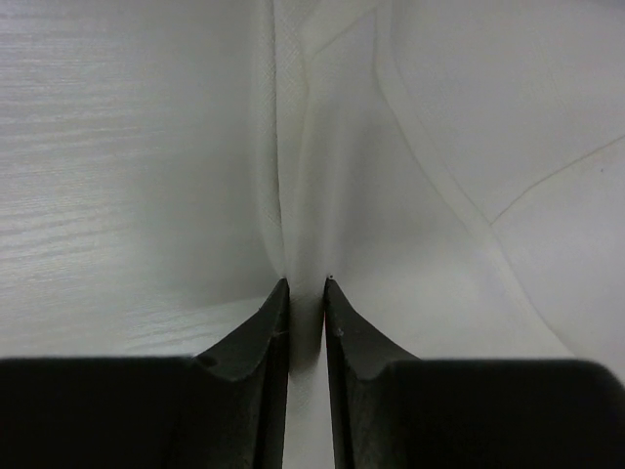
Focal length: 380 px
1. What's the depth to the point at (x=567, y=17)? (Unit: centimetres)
15.2 centimetres
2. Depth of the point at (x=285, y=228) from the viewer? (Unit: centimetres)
13.9 centimetres
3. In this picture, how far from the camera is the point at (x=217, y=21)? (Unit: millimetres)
114 millimetres
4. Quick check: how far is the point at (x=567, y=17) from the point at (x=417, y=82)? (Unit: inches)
2.9 inches
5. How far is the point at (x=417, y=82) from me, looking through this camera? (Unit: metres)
0.138 metres
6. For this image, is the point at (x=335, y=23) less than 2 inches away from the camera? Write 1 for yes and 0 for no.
0
